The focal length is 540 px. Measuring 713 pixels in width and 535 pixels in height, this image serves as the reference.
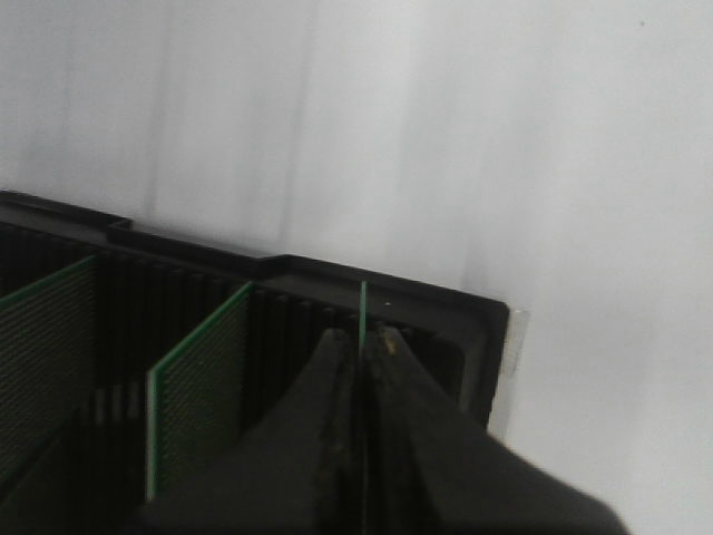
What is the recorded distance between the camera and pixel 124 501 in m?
0.238

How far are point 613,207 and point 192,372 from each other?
0.464 feet

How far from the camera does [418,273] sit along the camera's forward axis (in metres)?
0.210

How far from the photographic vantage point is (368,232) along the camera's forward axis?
0.713ft

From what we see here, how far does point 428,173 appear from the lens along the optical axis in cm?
20.7

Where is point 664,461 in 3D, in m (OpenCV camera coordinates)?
(0.100, 0.071, 0.179)

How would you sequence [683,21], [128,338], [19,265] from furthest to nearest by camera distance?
[19,265]
[128,338]
[683,21]

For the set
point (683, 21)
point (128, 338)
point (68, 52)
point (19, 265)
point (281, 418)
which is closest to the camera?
point (281, 418)

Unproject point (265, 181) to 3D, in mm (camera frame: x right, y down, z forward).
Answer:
(-40, -27, 235)

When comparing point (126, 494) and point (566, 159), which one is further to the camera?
point (126, 494)

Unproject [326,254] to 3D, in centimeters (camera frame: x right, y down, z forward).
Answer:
(-1.3, 0.5, 22.5)

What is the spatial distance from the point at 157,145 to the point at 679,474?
245mm

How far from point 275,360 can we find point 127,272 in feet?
0.242

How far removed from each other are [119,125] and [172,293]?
102 millimetres

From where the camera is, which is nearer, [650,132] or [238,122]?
[650,132]

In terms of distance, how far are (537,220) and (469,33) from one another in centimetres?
7.1

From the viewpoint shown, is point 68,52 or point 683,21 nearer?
point 683,21

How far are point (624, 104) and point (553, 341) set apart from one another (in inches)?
3.25

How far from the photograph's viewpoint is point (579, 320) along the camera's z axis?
0.187 m

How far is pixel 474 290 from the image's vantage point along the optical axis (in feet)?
0.661

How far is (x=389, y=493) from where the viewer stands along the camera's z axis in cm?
8.0

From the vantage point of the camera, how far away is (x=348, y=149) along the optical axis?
0.220 m

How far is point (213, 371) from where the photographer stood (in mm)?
169
